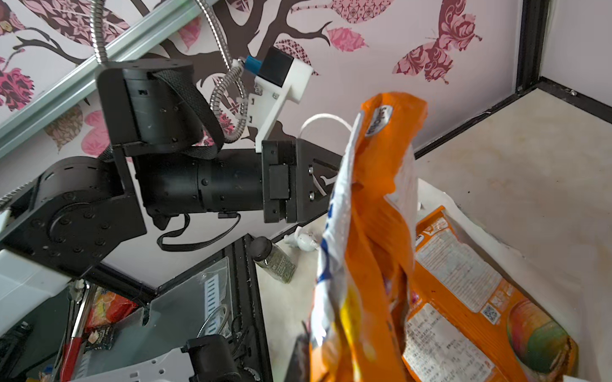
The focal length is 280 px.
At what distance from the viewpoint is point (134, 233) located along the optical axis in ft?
0.766

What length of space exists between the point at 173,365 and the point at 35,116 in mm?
388

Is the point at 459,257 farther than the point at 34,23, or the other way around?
the point at 34,23

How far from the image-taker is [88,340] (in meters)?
0.718

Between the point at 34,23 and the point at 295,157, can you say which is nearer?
the point at 295,157

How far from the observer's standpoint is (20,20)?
0.370 meters

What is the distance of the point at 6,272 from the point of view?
203 mm

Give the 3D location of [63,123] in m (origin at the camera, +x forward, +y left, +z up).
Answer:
(0.457, 0.383, 0.100)

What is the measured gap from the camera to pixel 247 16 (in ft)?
1.412

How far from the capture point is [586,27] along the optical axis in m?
0.477

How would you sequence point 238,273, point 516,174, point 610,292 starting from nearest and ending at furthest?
1. point 610,292
2. point 516,174
3. point 238,273

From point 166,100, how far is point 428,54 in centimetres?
51.4

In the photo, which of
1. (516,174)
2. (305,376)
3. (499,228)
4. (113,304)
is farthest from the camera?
(113,304)

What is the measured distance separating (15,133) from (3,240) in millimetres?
340

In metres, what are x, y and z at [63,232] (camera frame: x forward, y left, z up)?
(0.208, 0.174, -0.028)

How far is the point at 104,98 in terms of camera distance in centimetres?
20.3

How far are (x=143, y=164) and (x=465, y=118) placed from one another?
0.687m

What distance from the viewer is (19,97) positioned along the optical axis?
1.383 feet

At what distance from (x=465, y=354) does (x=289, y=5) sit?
0.468 meters

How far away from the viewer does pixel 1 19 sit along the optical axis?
36.6 centimetres

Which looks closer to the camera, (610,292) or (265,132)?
(265,132)

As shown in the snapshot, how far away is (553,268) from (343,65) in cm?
44.5

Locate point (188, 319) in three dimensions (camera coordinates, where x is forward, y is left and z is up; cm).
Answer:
(63.7, 25.9, -26.6)
